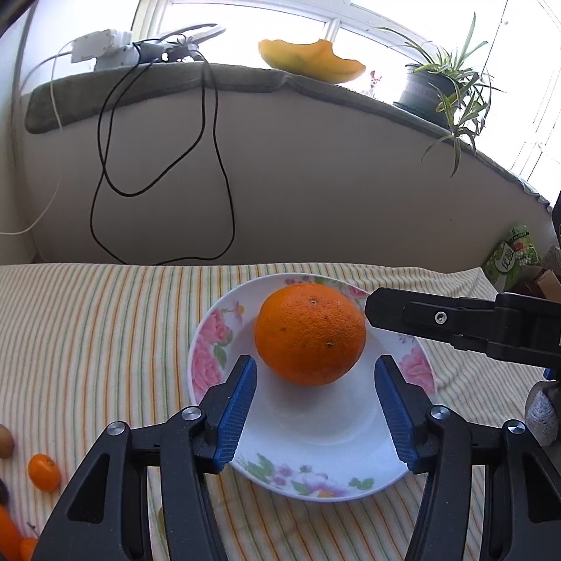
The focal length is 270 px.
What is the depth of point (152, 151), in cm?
29.3
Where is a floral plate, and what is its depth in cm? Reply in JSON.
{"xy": [321, 465], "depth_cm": 13.7}
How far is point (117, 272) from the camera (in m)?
0.208
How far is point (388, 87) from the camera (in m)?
0.856
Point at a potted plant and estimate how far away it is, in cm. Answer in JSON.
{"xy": [448, 92], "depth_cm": 31.1}
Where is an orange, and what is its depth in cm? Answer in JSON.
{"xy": [310, 334], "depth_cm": 15.8}
